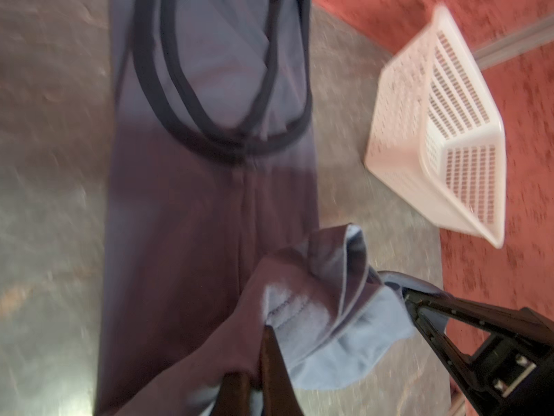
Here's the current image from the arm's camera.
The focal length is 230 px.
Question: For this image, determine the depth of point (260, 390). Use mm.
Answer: 68 mm.

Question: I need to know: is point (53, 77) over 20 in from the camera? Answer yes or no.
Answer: No.

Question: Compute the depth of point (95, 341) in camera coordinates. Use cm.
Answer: 17.3 cm.

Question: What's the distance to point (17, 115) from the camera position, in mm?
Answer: 151 mm.

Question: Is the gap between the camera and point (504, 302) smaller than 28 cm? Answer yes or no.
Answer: No.

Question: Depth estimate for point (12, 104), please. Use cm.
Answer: 15.0 cm.

